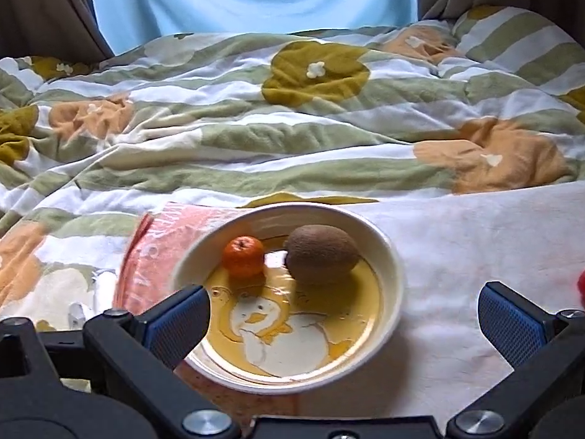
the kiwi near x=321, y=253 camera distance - 38 cm
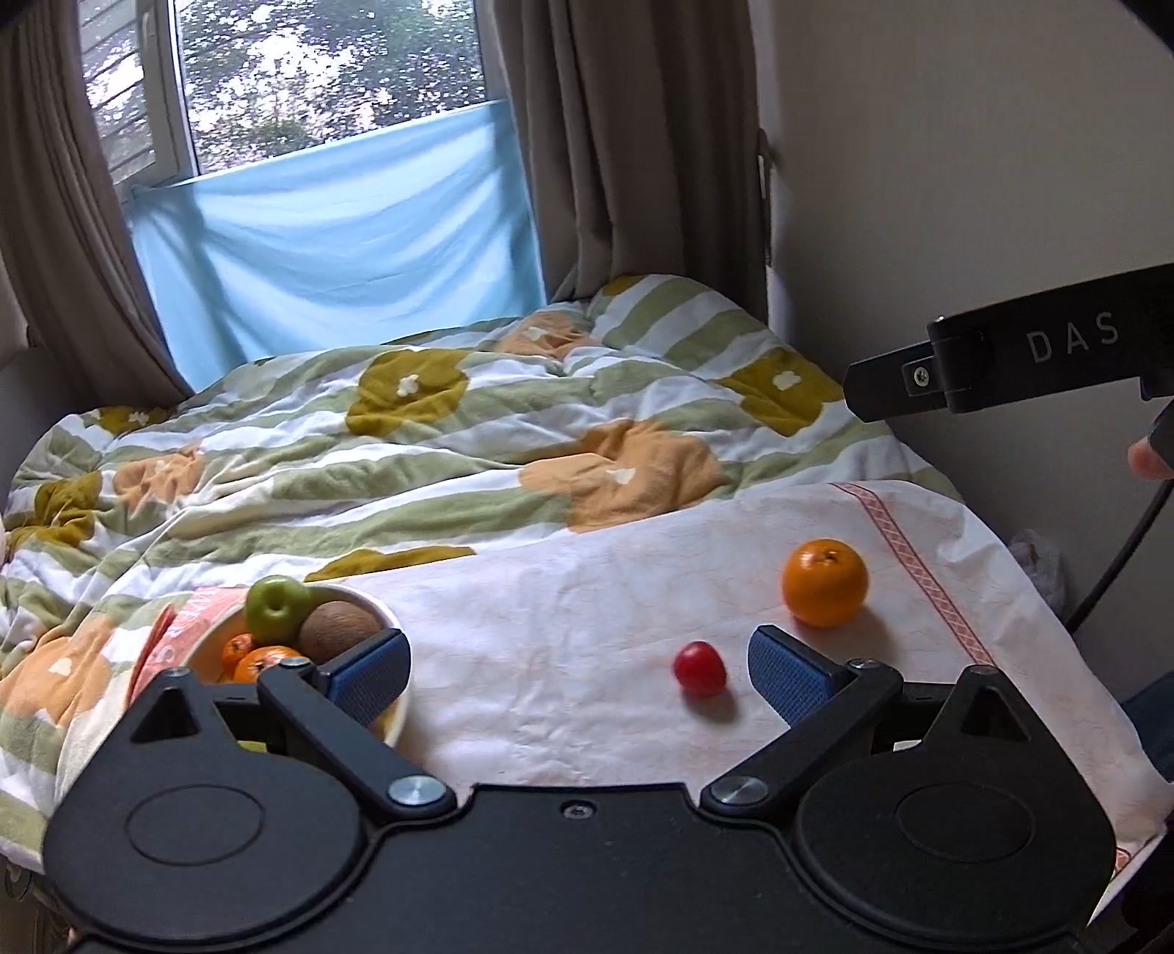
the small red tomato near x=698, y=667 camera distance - 31 cm
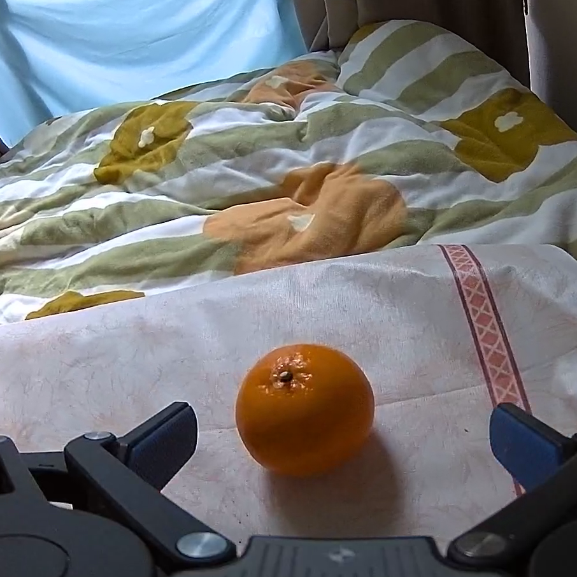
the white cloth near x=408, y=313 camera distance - 27 cm
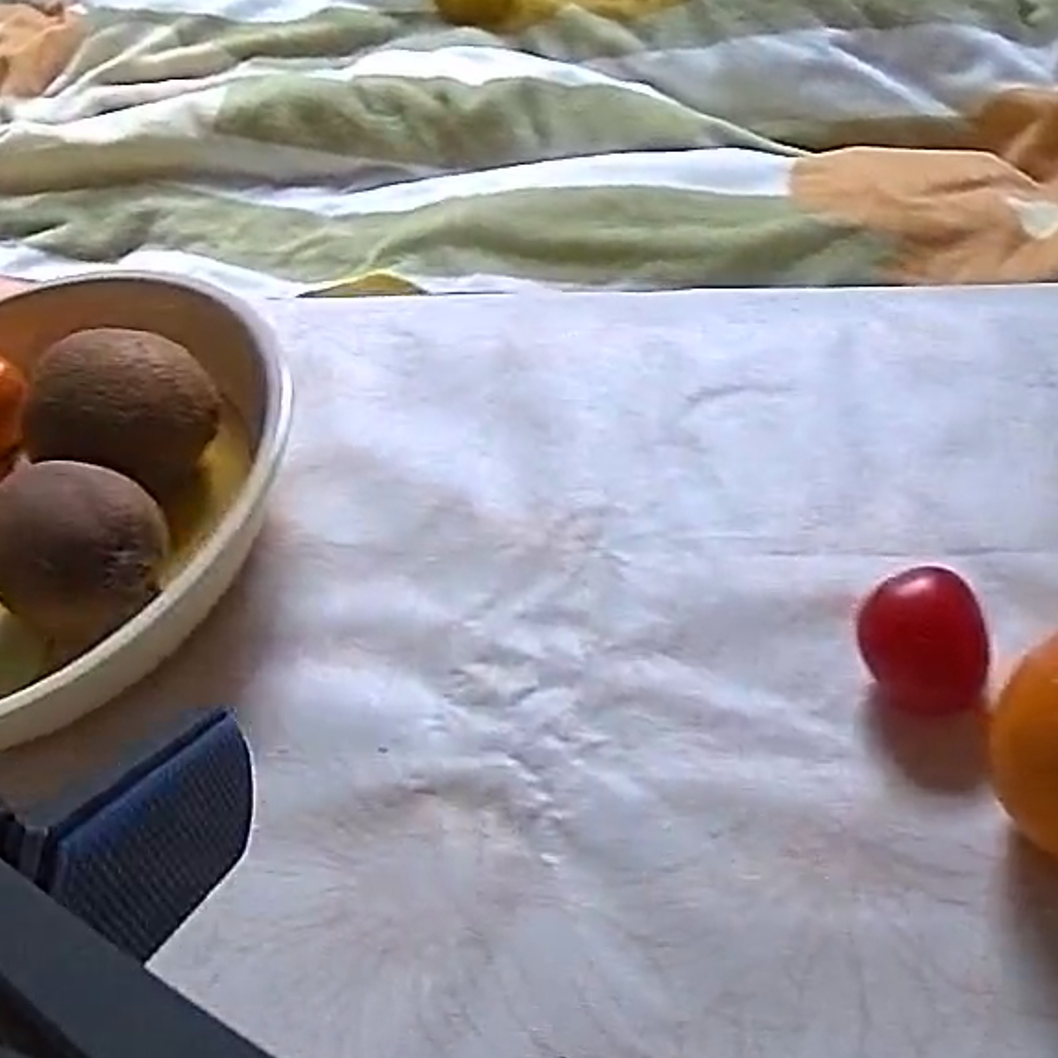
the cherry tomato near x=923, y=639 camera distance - 31 cm
